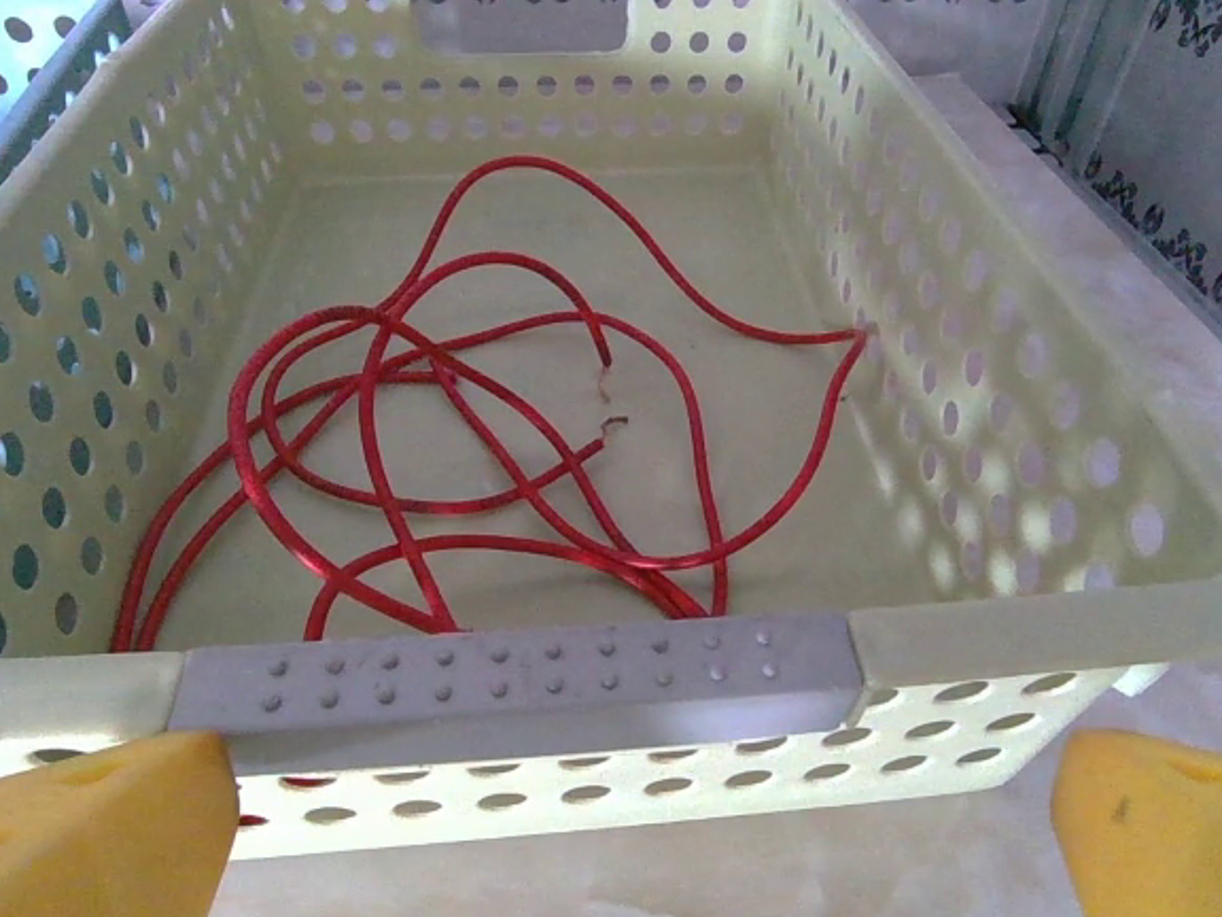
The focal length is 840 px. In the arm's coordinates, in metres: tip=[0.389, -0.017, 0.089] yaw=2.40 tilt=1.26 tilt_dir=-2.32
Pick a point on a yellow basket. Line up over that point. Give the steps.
Yellow basket: pixel (537, 673)
Going straight down, the gripper lands: below the picture
Error right in the picture ≈ -0.014 m
Error up in the picture ≈ 0.015 m
Picture right, in the arm's axes = (cos(yaw), sin(yaw)) = (cos(2.40), sin(2.40)) = (-0.737, 0.675)
Picture up, in the arm's axes = (-sin(yaw), cos(yaw)) = (-0.675, -0.737)
Move = error right · picture right + error up · picture up = -0.014 · (-0.737, 0.675) + 0.015 · (-0.675, -0.737) = (0.000, -0.021) m
Target = tip + move = (0.389, -0.017) + (0.000, -0.021) = (0.389, -0.038) m
Distance to move = √(0.000² + (-0.021)²) = 0.021 m
Lined up to begin with (within 0.02 m)? 0.021 ≥ 0.02, so no
